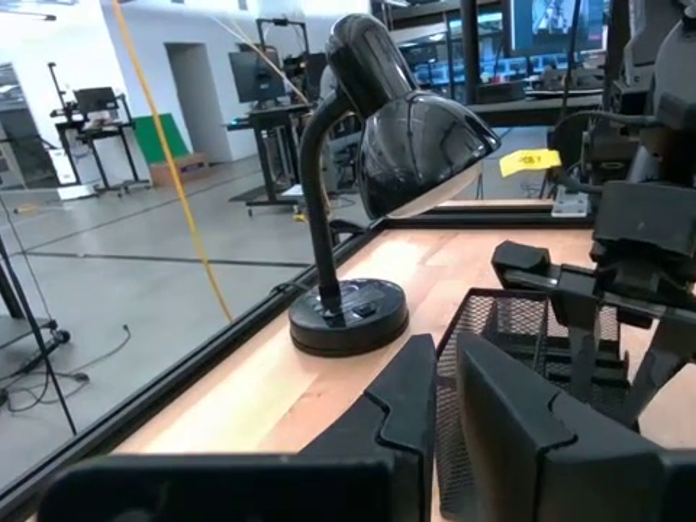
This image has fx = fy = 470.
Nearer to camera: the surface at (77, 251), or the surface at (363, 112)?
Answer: surface at (363, 112)
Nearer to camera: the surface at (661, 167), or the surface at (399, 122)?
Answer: surface at (661, 167)
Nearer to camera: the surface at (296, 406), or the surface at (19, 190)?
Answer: surface at (296, 406)
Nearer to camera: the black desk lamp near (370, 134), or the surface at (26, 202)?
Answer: black desk lamp near (370, 134)
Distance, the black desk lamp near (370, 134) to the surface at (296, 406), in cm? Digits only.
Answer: 23
